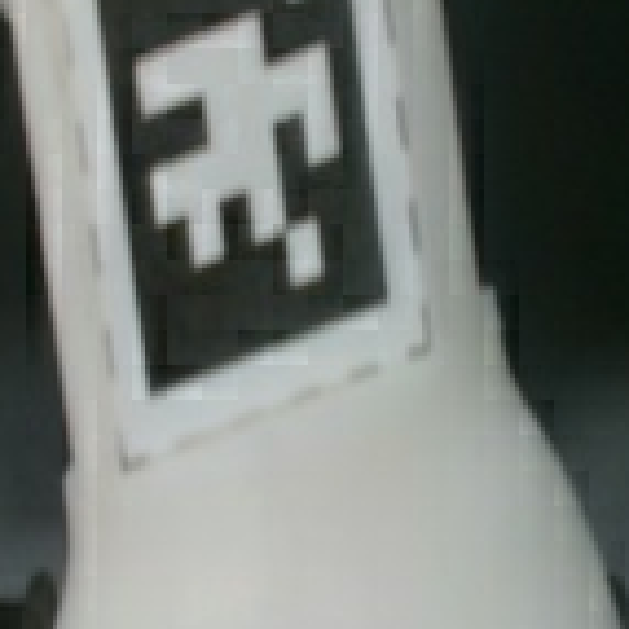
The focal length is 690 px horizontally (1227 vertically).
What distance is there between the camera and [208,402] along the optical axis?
56 millimetres

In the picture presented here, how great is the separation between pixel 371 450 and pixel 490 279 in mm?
49

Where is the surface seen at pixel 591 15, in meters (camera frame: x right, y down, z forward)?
(0.038, -0.023, 0.098)

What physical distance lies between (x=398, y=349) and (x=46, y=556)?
2.51 inches

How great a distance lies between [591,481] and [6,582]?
86mm

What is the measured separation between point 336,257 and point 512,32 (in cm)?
5.2

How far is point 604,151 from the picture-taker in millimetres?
101

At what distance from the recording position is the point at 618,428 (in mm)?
106

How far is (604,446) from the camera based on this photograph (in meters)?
0.11

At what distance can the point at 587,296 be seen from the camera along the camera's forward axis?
10.3cm

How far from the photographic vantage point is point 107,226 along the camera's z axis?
0.177 ft

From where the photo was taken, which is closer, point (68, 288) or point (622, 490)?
point (68, 288)

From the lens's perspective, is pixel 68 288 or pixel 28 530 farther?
pixel 28 530

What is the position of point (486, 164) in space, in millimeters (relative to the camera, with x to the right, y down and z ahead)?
(24, -12, 99)

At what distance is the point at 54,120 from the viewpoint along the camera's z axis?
5.3 centimetres

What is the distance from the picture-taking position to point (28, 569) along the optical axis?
0.10 m

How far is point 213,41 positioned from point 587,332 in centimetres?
7.0

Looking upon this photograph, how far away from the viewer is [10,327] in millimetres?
94

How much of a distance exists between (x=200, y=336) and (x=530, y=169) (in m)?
0.06

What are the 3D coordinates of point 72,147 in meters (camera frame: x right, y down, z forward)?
(-0.019, -0.007, 0.053)
